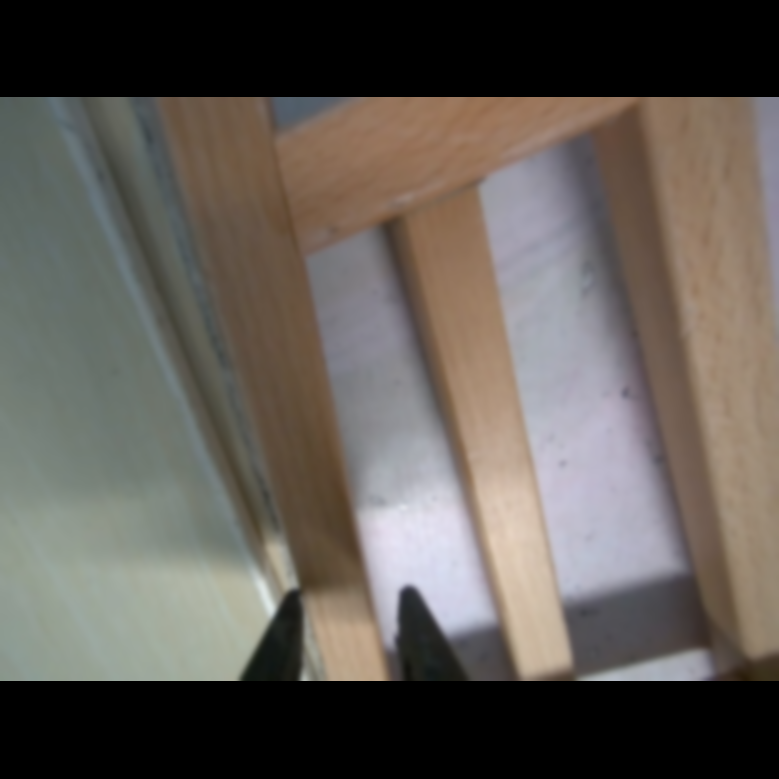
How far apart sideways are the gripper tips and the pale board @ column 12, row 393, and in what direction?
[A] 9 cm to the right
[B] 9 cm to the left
[B] 9 cm to the left
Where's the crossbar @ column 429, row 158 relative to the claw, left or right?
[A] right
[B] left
[A] right
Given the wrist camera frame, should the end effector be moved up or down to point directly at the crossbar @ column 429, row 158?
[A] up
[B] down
[A] up
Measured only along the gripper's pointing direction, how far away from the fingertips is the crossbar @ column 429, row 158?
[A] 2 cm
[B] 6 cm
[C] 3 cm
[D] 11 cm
[A] 2 cm
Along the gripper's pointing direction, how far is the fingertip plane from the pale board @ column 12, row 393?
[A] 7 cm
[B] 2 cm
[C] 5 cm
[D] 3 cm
[B] 2 cm
